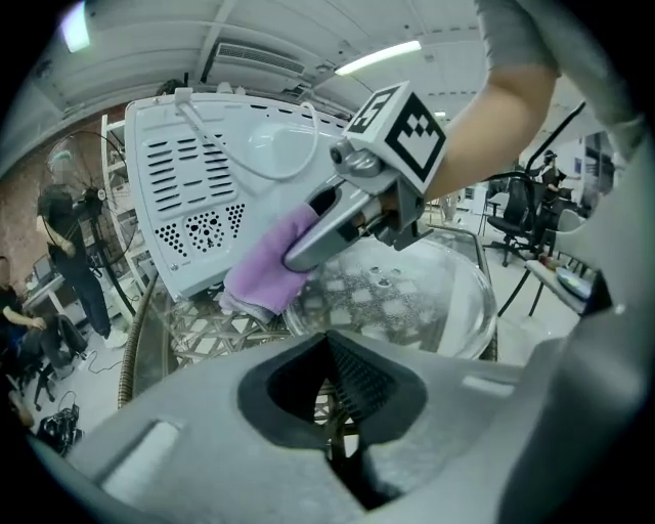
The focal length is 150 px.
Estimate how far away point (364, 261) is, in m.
0.245
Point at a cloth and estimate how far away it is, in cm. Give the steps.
Location: (260, 288)
Endpoints: (255, 246), (300, 289)
Size in pixels = √((300 - 255)² + (289 - 246)²) = 62 px
Physical size ≈ 6.3 cm
Depth = focal length · physical size / size in pixels = 150 · 6.3 / 62 = 15.2 cm
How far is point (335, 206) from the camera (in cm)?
13.6
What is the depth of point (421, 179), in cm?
10.3
